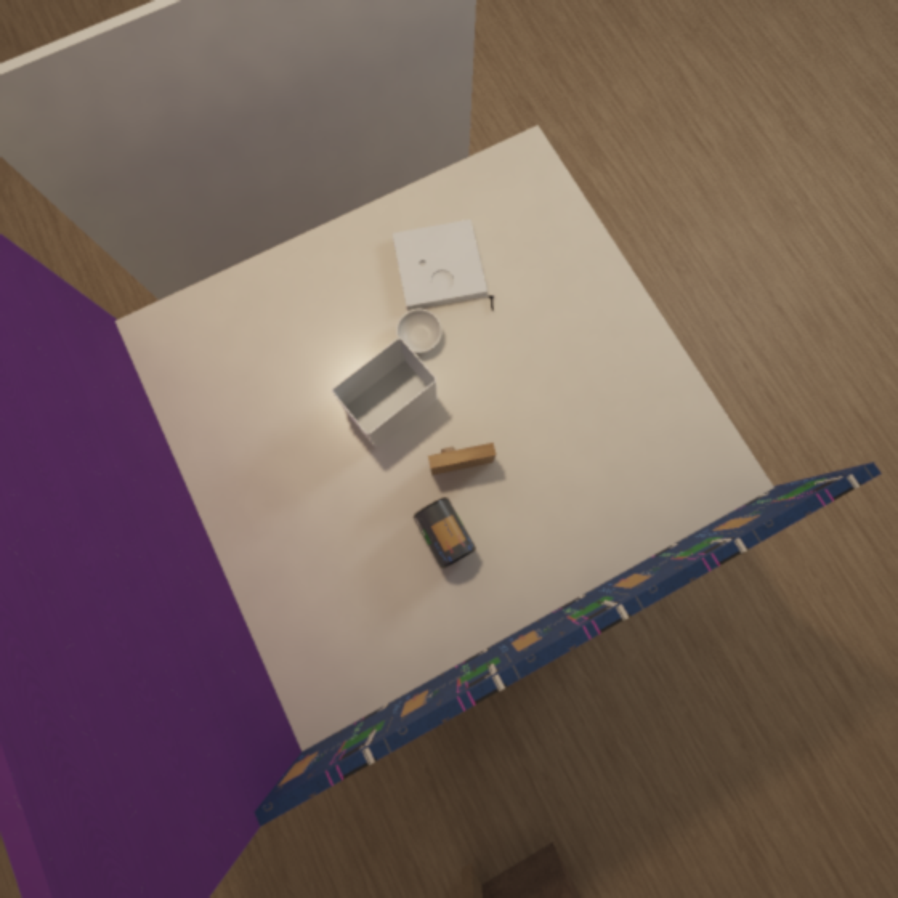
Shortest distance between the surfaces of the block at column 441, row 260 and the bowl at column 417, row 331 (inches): 0.6
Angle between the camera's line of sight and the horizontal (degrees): 78
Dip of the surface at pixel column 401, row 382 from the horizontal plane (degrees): 0
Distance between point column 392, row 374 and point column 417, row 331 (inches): 4.1
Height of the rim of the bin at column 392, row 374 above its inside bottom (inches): 4.4
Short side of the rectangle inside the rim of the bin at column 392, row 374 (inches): 4.0
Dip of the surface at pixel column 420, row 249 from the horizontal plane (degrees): 0
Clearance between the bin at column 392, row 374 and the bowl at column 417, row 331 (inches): 0.5
